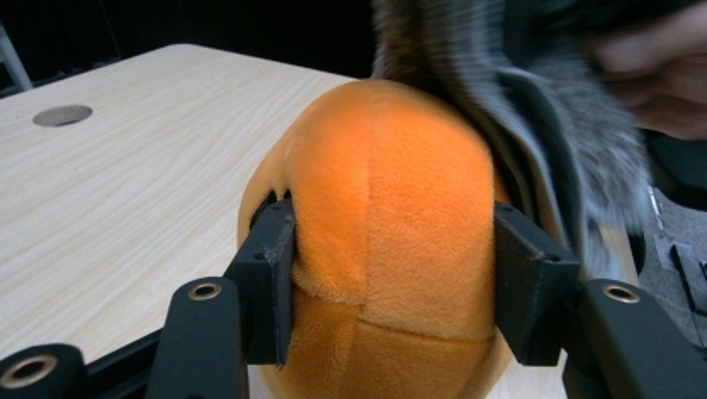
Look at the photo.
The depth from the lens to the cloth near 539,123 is 11.9 centimetres.
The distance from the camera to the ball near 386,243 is 8.1 centimetres.
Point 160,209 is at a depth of 26.7 centimetres.
